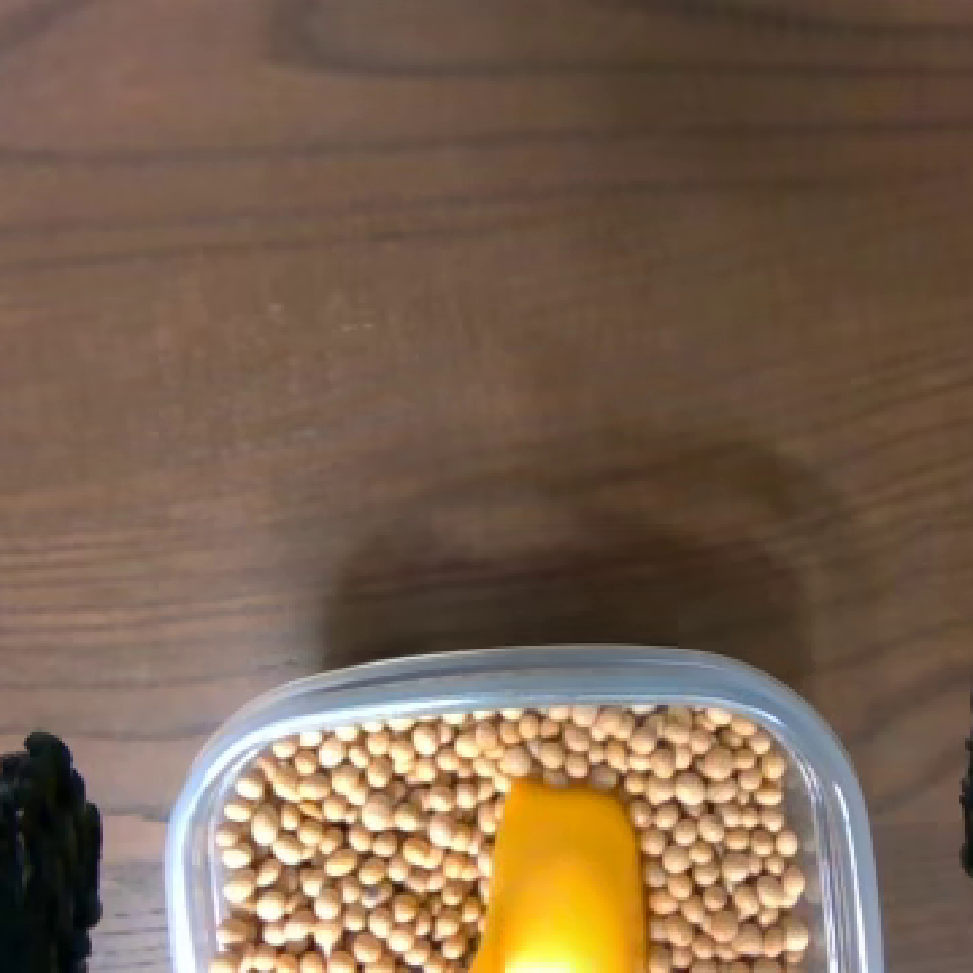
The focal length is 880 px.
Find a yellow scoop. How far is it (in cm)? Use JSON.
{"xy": [563, 928], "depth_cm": 18.6}
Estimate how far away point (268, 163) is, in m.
0.268
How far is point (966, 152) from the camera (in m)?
0.255
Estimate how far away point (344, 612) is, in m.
0.271
